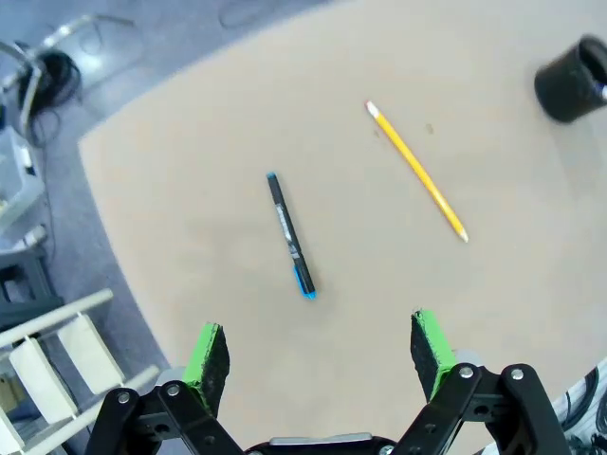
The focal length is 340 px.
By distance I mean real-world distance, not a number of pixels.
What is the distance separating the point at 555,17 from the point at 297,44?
38.2cm

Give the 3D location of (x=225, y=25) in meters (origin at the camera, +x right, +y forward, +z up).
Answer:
(-0.322, 1.222, 0.855)

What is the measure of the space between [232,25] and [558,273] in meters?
1.400

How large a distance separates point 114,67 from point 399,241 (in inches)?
59.28

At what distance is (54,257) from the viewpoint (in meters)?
1.287

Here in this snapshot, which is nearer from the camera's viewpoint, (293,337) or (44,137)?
(293,337)

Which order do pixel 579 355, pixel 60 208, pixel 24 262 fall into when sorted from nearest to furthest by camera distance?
pixel 579 355
pixel 24 262
pixel 60 208

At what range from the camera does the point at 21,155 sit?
3.761ft

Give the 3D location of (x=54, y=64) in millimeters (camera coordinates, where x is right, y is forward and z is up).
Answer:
(-1234, 1238, 828)

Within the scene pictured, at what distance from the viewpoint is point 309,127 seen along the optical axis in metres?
0.344

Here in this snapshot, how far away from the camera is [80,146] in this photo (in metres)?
0.357

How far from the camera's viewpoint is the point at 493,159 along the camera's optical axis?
334 mm

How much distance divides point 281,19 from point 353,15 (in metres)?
1.080

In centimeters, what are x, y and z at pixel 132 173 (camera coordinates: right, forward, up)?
(-19.3, 35.4, 6.5)

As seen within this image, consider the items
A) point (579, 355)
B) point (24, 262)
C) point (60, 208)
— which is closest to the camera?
point (579, 355)

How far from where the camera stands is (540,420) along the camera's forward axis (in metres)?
0.066

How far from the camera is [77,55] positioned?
4.150 feet

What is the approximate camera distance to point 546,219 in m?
0.332

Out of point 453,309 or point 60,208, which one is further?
point 60,208

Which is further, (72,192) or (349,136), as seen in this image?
(72,192)

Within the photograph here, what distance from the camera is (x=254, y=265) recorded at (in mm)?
349

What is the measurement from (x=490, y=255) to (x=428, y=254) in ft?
0.247

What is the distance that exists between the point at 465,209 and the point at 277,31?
0.286m
